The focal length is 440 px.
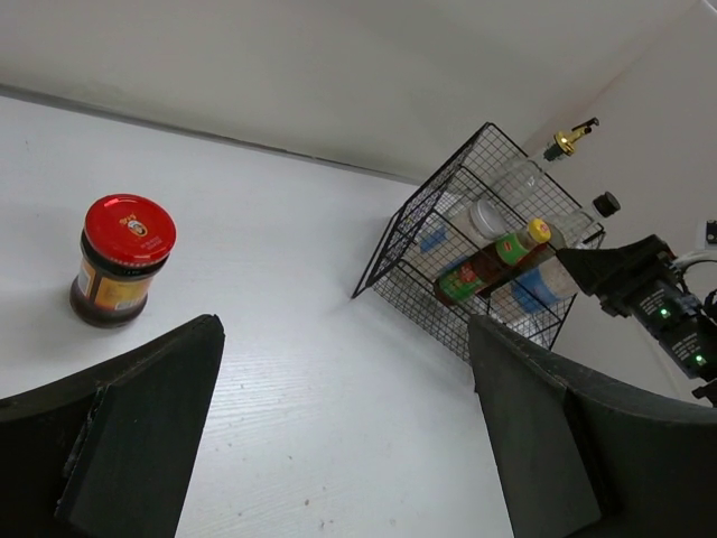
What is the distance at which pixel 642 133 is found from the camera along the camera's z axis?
790mm

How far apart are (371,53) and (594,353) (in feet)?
2.23

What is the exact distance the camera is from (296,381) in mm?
507

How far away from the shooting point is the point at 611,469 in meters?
0.06

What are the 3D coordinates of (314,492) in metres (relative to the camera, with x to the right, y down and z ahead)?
(-0.049, 0.225, 0.453)

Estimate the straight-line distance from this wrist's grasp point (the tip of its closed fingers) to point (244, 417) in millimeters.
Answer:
349

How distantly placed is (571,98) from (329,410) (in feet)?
2.49

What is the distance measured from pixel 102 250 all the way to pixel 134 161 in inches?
10.01

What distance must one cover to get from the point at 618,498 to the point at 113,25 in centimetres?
60.5

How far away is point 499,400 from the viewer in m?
0.12

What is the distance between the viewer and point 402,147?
2.704ft

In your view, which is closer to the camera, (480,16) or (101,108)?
(101,108)

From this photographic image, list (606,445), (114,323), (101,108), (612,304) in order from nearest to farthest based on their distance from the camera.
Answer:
1. (606,445)
2. (114,323)
3. (612,304)
4. (101,108)

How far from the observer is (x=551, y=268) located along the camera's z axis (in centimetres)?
58.9

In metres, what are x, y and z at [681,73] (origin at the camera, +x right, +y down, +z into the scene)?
(0.544, -0.343, 0.738)

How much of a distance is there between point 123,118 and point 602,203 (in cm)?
64.5

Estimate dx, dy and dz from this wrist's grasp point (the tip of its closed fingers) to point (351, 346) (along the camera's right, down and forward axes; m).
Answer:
(-0.008, 0.078, 0.431)

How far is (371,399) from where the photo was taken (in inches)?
21.81

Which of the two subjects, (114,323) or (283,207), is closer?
(114,323)

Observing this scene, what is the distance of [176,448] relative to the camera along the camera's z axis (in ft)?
0.37

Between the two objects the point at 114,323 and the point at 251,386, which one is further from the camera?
the point at 251,386

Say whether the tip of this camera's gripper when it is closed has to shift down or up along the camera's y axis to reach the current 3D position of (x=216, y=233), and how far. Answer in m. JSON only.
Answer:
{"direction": "up", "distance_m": 0.068}

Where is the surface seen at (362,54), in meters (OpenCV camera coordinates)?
(0.001, -0.312, 0.616)

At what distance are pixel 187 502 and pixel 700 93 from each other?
933 millimetres

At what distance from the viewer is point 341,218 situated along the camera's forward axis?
702mm

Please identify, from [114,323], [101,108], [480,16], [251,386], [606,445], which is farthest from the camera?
[480,16]

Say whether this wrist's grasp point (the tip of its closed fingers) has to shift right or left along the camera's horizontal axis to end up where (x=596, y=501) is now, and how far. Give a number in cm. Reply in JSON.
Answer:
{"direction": "right", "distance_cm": 4.3}
